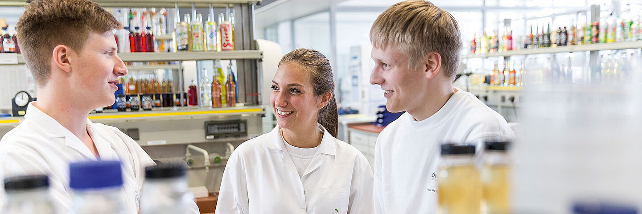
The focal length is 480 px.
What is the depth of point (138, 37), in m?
3.35
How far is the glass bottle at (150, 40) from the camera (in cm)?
337.7
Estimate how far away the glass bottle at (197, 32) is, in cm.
331.1
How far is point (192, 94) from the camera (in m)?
3.63
